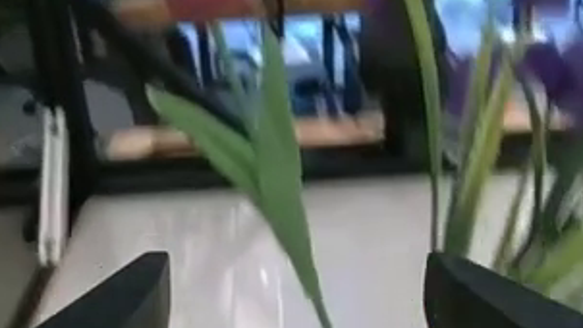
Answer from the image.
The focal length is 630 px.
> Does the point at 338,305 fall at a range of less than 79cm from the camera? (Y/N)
Y.
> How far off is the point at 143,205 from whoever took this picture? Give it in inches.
25.4in.
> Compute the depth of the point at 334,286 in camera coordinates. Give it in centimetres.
51.5cm.
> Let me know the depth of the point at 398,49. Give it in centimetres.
62.4cm.
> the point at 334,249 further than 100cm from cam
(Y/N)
N.
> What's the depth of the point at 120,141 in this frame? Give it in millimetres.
769mm.
